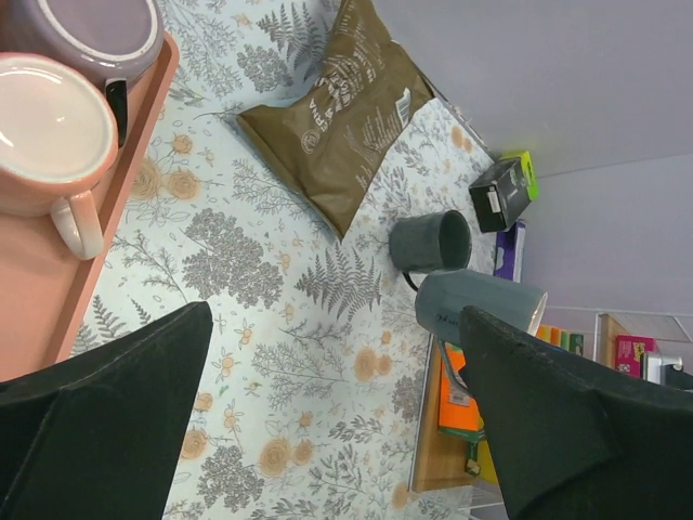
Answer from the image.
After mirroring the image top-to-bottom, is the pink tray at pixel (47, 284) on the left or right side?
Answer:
left
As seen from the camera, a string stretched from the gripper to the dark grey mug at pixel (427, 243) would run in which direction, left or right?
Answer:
right
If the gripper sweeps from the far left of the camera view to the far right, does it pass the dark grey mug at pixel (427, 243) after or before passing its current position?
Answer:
after
